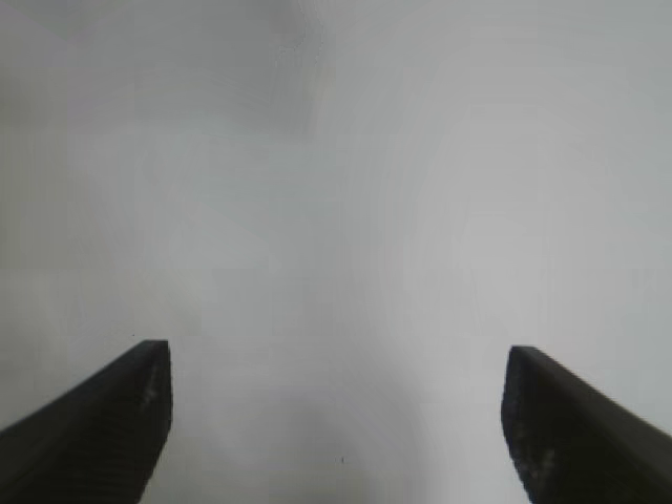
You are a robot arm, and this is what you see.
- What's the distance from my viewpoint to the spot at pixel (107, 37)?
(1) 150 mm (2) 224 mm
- (2)
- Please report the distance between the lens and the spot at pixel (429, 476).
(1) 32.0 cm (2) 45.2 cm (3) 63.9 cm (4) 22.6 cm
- (1)
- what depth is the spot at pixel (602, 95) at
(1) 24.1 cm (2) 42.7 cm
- (1)
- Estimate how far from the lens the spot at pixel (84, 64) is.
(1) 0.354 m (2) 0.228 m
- (2)
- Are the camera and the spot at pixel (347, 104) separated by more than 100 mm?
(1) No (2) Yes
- (2)
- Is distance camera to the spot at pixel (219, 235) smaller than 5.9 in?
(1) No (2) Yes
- (1)
